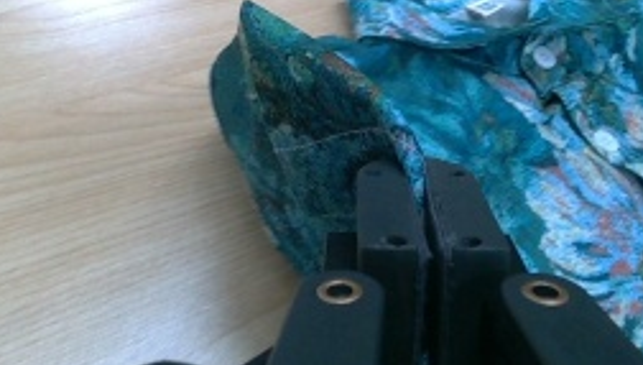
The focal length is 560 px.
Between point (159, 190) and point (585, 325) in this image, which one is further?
point (159, 190)

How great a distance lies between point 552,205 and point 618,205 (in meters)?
0.033

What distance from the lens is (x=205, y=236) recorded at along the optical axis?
0.193m

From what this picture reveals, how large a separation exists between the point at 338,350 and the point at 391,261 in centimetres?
2.1

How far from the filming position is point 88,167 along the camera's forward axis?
199mm

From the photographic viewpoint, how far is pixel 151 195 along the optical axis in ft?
0.649

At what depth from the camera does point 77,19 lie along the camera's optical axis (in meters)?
0.237

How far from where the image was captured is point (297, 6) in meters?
0.268

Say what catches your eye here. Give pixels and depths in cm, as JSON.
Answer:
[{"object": "shirt", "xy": [588, 134], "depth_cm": 25.2}]

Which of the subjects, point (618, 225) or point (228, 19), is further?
point (228, 19)

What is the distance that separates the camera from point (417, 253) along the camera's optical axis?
79 millimetres

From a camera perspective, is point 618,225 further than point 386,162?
Yes

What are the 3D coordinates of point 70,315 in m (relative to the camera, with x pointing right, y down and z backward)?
(-0.074, 0.039, -0.171)

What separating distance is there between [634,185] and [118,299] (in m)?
0.216

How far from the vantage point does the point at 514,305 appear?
68 millimetres

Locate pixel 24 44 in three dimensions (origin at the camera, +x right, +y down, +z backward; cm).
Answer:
(-11.6, -5.4, -22.4)

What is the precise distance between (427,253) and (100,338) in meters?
0.124

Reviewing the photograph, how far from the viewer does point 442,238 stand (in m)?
0.081
